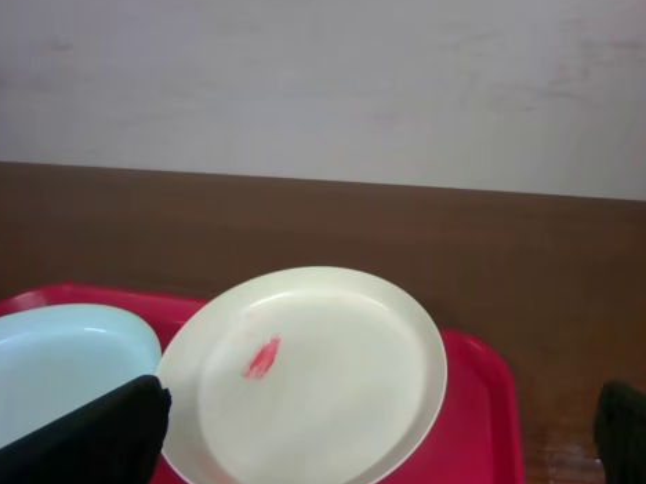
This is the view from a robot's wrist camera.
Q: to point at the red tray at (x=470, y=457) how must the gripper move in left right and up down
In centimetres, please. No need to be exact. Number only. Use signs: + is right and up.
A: (6, -16)
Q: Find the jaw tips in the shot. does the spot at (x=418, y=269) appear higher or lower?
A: higher
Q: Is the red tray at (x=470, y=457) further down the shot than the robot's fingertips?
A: yes
